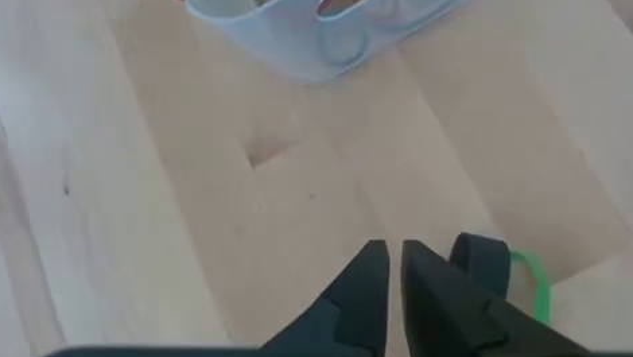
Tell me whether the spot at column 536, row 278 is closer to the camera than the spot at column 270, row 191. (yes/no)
Yes.
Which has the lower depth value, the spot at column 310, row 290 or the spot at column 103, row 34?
That's the spot at column 310, row 290.
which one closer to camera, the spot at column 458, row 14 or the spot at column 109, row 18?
The spot at column 458, row 14 is closer.
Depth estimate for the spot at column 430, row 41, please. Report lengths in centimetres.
Its depth is about 21.6 centimetres.
